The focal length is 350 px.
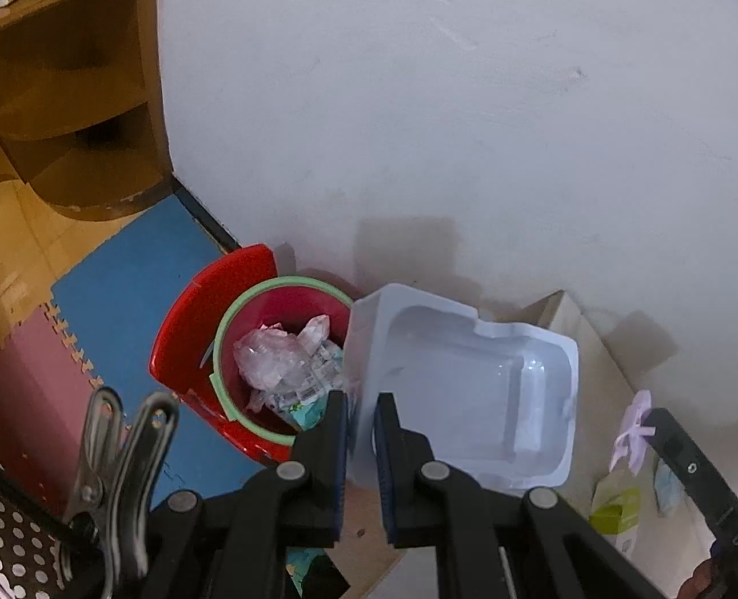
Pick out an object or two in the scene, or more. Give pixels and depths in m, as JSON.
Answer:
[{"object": "red bin", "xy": [256, 357], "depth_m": 0.545}, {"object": "white plastic tray", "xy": [462, 385], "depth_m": 0.160}]

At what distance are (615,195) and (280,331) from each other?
1.736 ft

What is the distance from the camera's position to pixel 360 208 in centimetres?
48.8

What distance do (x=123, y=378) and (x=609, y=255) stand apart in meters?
1.056

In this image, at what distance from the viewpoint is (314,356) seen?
1.908 ft

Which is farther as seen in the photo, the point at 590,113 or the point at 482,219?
the point at 482,219

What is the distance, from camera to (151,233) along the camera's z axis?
2.986ft

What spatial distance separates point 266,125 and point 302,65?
0.486ft

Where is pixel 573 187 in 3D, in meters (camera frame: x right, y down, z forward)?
(0.186, -0.103, 0.269)

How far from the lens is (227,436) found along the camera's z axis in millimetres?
621

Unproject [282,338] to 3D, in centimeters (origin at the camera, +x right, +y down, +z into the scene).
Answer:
(-14.6, 6.5, 57.6)

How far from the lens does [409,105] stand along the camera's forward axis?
12.64 inches

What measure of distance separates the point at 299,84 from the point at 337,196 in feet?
0.582

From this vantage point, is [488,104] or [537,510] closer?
[537,510]

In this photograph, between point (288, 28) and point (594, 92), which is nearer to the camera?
point (594, 92)

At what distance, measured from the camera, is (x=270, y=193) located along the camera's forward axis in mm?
616

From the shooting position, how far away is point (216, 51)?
1.357 feet

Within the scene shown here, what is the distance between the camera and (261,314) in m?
0.587
